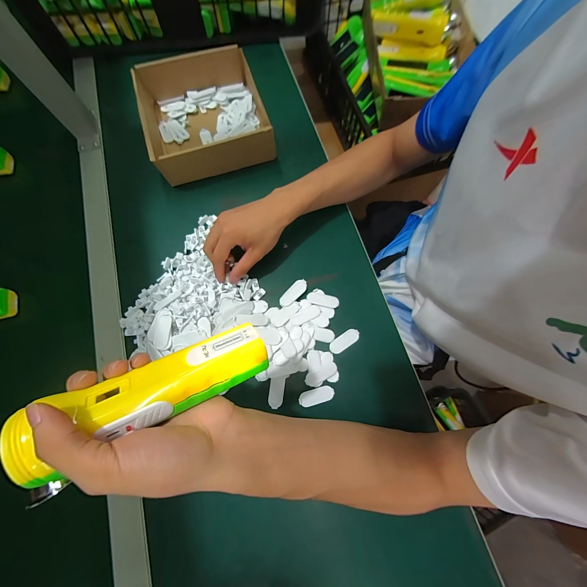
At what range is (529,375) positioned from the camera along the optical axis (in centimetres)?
22.4

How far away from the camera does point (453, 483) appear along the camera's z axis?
244 mm

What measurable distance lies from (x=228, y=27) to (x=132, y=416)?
756 millimetres

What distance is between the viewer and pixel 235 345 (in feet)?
0.671

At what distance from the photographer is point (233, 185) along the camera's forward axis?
466mm

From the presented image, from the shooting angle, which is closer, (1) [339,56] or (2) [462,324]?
(2) [462,324]

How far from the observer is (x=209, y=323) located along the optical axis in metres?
0.368

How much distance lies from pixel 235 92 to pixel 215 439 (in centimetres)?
59.7

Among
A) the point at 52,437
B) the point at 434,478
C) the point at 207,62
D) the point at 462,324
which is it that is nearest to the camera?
the point at 52,437

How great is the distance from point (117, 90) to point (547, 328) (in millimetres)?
803

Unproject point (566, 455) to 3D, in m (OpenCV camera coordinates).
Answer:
(0.195, 0.116, 0.181)

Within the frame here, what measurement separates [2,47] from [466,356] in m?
0.724

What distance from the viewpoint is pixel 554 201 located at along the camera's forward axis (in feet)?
0.691

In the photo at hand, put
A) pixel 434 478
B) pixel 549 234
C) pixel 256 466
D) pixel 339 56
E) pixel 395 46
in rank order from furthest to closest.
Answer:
pixel 339 56
pixel 395 46
pixel 434 478
pixel 549 234
pixel 256 466

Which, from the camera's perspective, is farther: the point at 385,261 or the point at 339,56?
the point at 339,56

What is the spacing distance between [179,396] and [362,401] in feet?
0.850

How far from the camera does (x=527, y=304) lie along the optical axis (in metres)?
0.228

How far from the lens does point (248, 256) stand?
36.3 centimetres

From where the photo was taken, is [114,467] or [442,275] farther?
[442,275]

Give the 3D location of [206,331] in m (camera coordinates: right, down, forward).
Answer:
(-0.125, 0.054, 0.363)

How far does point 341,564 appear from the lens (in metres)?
0.332

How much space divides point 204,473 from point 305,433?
0.094 meters

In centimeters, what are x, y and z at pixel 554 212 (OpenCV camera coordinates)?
(21.8, -6.8, 21.2)
